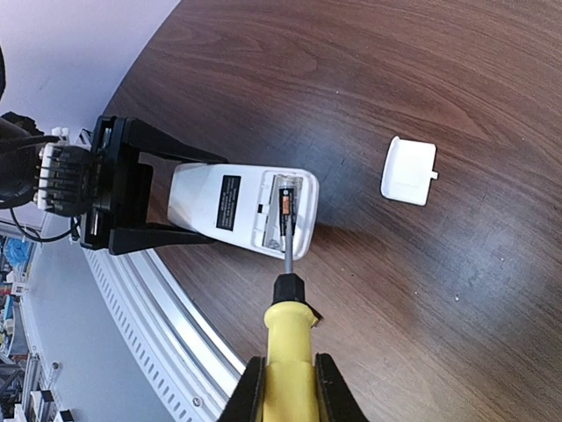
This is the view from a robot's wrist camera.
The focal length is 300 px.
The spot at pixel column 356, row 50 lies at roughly 26 cm from the camera.
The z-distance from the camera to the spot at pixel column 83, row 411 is 35 cm.
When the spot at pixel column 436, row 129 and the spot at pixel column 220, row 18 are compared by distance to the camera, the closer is the spot at pixel column 436, row 129.
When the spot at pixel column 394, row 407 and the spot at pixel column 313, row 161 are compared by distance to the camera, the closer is the spot at pixel column 394, row 407.
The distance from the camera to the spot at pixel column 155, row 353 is 29 cm.
